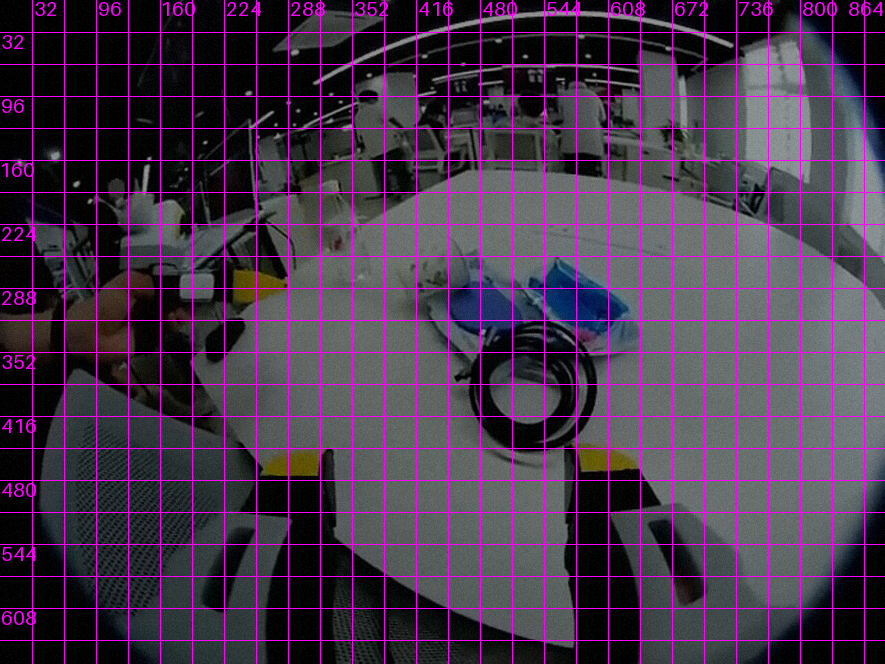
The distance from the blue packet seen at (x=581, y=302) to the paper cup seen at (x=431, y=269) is 183 mm.
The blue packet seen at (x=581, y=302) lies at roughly 312 mm from the camera.
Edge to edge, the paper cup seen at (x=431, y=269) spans 84 mm.
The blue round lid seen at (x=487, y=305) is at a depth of 357 mm.
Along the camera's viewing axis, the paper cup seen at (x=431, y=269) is 355 mm out.
